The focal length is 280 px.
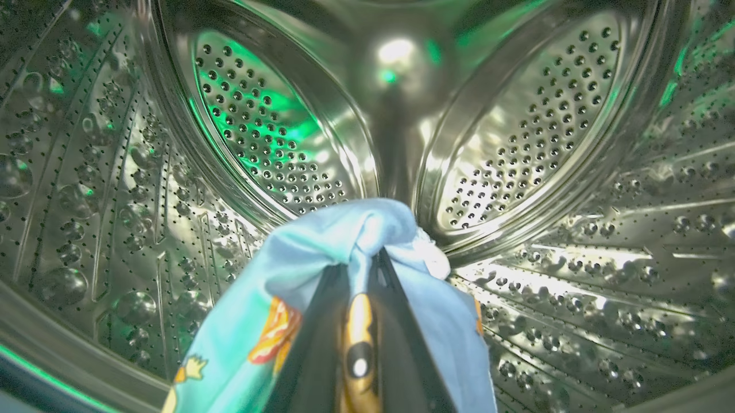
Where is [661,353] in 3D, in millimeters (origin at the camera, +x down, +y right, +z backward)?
(98, 191, -169)

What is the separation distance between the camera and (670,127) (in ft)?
0.706

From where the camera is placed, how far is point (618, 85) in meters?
0.243

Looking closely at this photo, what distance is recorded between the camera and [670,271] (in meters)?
0.187

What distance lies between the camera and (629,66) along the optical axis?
0.776ft

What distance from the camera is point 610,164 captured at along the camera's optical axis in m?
0.256

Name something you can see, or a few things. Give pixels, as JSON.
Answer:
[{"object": "clothes", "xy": [309, 246]}]

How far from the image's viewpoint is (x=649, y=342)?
0.574 ft

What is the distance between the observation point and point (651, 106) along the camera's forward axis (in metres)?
0.228

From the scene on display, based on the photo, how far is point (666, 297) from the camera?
0.182 m

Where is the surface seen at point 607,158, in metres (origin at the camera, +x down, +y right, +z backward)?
(-0.040, 0.227, -0.256)

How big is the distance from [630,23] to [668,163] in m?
0.126
